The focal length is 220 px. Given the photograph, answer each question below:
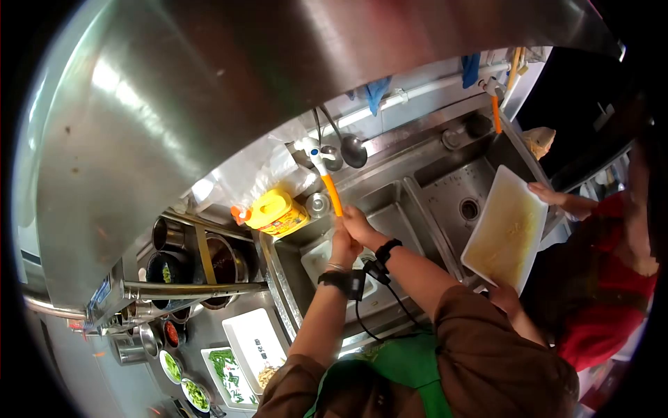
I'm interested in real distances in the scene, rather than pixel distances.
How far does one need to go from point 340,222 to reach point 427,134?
0.450 m

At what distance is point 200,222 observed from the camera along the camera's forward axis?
0.524m

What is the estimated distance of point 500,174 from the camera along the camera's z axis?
50.7 cm

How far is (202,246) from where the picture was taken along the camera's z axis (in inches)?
19.31

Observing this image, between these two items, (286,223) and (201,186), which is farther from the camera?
(286,223)

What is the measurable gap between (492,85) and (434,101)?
0.721 feet

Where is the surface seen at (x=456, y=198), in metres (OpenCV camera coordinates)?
(0.544, -0.050, 0.882)

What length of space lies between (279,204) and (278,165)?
0.121 meters

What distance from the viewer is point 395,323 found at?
2.072 ft

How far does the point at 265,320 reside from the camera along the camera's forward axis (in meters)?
0.663

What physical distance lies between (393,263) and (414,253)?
0.050 m

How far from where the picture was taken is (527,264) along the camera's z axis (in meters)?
0.424

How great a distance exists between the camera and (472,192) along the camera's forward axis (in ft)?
2.747

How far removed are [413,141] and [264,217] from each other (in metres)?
0.547

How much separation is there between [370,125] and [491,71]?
46.9 centimetres

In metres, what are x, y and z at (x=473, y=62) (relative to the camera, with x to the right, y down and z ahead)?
(0.342, -0.374, 0.367)

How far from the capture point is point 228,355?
2.299 ft

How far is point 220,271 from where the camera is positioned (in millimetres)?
789

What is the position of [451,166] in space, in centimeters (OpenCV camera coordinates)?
(58.6, -22.6, 98.7)
